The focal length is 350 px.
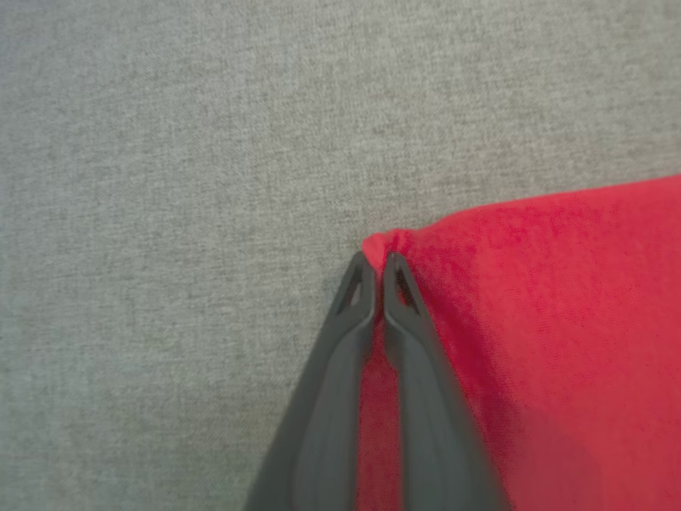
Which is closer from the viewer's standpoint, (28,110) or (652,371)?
(652,371)

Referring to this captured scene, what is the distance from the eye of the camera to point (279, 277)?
0.106m

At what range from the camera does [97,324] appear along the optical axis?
11.7 cm

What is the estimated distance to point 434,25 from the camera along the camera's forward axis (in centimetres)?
10.4

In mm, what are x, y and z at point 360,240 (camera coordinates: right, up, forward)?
(6, 4, 102)

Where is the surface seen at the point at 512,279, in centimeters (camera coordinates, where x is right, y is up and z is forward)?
(4.8, -0.7, 9.4)

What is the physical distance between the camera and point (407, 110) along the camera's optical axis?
0.103m

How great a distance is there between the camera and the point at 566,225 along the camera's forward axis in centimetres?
9.3

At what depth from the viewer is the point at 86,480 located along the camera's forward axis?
0.375 ft

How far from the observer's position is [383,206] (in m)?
0.102

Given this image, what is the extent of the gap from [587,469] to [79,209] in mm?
175

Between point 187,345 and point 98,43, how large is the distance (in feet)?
0.379

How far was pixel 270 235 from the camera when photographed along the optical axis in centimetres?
10.8

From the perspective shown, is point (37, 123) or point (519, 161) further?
point (37, 123)

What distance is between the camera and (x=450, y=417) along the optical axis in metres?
0.058

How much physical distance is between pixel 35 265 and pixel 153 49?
86mm

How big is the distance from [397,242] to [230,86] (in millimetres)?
76

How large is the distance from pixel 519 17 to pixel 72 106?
0.512 feet

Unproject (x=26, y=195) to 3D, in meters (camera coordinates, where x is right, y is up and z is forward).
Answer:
(-0.113, 0.022, 0.128)

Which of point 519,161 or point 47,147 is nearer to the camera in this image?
point 519,161
